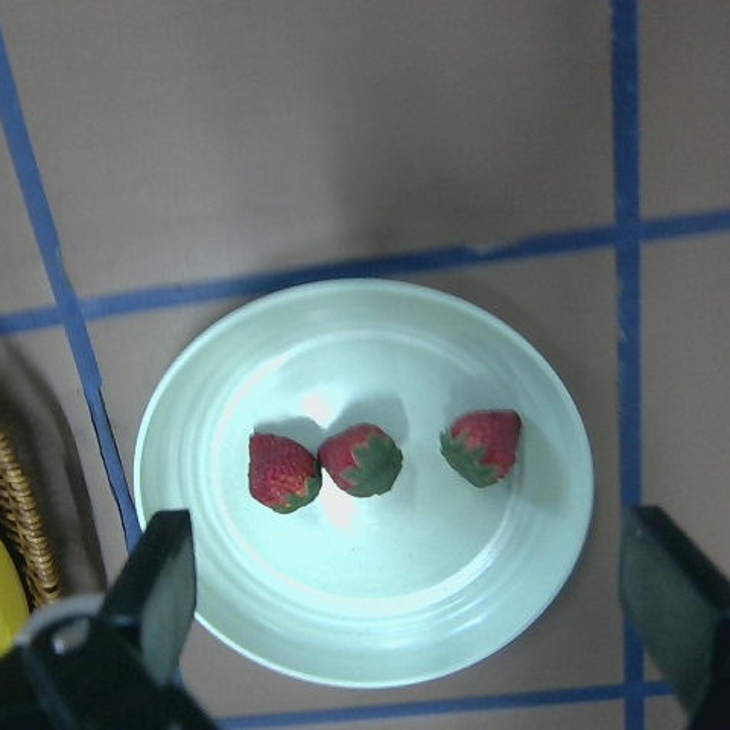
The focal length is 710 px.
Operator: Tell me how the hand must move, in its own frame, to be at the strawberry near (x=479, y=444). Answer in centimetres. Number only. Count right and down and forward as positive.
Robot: [3.7, 2.2, 12.9]
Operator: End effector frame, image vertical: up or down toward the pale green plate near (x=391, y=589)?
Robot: down
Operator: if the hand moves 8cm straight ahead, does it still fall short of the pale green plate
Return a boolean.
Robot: True
